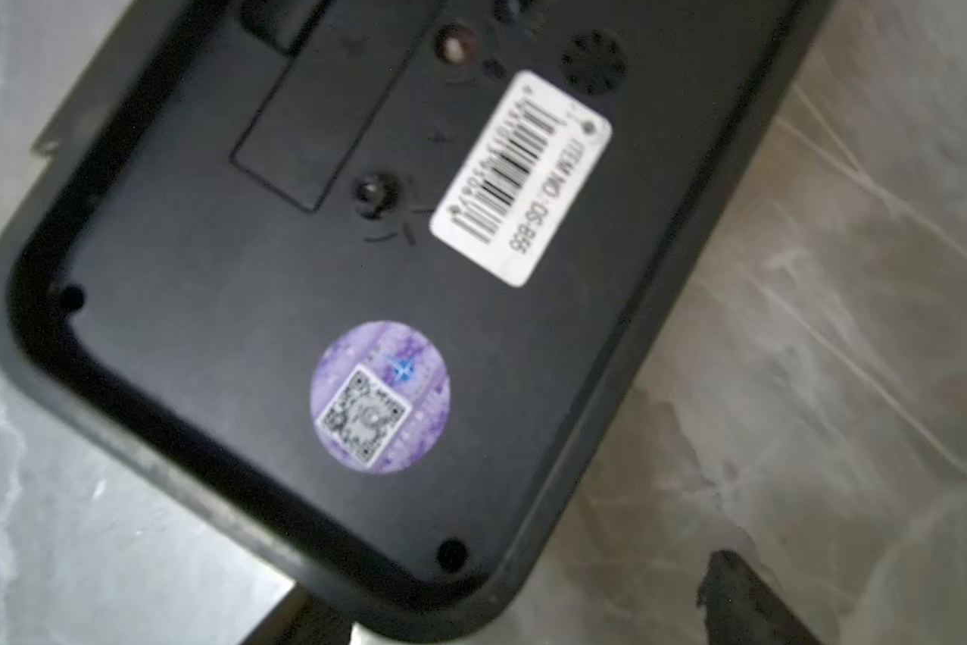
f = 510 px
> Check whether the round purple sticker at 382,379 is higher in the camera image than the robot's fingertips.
yes
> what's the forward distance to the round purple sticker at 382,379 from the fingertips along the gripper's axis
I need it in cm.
0.9 cm
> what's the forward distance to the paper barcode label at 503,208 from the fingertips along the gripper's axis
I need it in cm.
2.5 cm
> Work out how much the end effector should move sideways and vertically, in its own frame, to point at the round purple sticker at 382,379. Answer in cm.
2.6 cm to the left, 3.6 cm up
